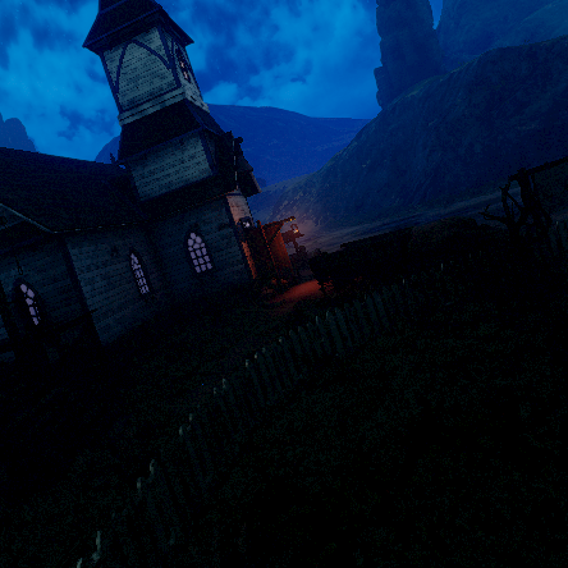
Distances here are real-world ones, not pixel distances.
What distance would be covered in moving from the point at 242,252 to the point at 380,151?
4404 cm

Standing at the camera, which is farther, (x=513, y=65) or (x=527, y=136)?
(x=513, y=65)

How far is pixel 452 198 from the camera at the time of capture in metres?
36.1

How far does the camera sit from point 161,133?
17268 millimetres

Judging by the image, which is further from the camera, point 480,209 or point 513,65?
point 513,65

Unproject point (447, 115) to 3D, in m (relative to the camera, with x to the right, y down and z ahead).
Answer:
(17.16, -18.02, 43.56)

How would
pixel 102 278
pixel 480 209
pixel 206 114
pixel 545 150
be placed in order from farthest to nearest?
pixel 545 150 → pixel 480 209 → pixel 206 114 → pixel 102 278

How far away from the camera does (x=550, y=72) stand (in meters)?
34.8

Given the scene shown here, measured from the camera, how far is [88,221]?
13564 mm

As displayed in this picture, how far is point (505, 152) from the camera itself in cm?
3541

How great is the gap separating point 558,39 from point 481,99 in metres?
7.41

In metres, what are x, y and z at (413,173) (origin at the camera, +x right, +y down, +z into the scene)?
(14.41, -12.62, 46.41)

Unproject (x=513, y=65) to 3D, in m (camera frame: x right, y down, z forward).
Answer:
(22.04, -21.23, 39.72)

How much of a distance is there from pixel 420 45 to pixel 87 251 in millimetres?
70051

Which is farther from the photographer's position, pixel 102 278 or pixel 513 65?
pixel 513 65

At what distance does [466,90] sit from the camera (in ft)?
144

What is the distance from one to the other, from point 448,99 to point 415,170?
31.1ft

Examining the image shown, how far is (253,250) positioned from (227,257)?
5.36ft

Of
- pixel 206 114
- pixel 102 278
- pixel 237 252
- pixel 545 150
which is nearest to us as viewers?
pixel 102 278

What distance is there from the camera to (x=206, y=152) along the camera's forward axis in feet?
56.6

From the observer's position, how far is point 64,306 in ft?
42.3

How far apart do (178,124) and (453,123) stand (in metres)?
34.2

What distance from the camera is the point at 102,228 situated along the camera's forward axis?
14.2m
